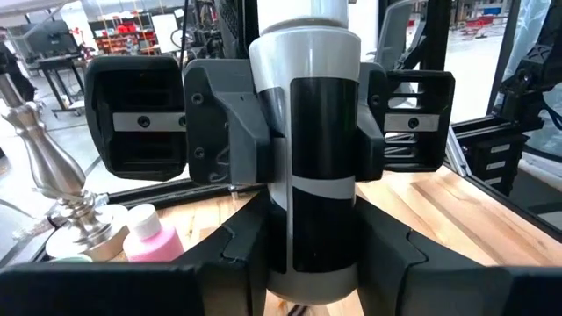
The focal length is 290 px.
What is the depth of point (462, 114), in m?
2.56
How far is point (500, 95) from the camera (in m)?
0.67
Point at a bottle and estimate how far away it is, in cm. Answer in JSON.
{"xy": [151, 244], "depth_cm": 26.4}
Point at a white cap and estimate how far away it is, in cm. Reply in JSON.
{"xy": [143, 220], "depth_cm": 26.4}
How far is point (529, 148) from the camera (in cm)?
216.2
